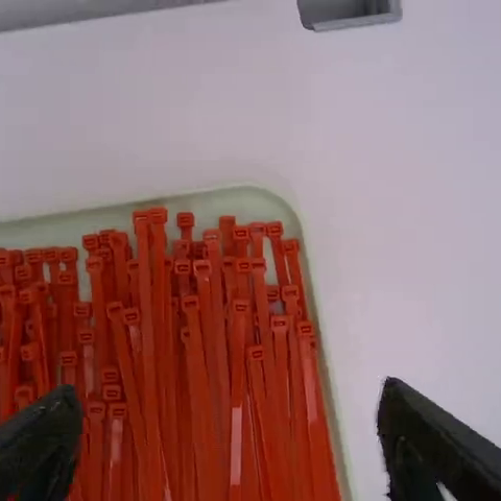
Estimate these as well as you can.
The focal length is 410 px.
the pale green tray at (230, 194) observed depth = 0.233 m
